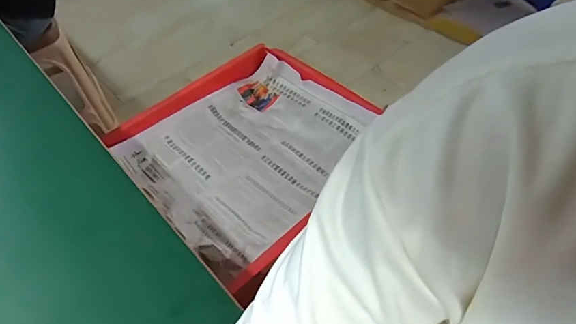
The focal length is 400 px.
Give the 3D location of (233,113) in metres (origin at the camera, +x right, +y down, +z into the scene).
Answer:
(-0.120, -0.107, 0.875)

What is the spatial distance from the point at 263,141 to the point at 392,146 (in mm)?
634

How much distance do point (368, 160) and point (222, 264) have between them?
0.490 metres

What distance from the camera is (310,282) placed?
254 mm

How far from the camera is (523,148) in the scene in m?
0.169

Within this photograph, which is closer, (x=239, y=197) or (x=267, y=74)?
(x=239, y=197)

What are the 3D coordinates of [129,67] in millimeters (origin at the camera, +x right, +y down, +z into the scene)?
(-710, -424, 1732)

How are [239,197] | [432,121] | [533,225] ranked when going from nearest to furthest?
1. [533,225]
2. [432,121]
3. [239,197]

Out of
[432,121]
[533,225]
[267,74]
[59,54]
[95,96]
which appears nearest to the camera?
[533,225]

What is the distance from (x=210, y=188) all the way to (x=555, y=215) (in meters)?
0.637

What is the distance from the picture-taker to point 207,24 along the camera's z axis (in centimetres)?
180.0

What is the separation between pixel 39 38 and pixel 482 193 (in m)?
1.454

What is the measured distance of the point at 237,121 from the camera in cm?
85.9

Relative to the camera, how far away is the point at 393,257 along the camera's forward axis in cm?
20.9

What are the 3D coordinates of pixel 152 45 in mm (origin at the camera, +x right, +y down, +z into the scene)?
(-584, -503, 1675)

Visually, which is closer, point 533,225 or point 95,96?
point 533,225

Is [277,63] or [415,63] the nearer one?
[277,63]

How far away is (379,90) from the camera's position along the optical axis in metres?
1.630

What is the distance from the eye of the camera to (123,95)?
5.880ft

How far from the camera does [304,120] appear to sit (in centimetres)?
85.7

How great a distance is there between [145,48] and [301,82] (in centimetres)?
107.7

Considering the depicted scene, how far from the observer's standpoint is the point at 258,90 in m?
0.913

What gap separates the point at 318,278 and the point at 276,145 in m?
0.577
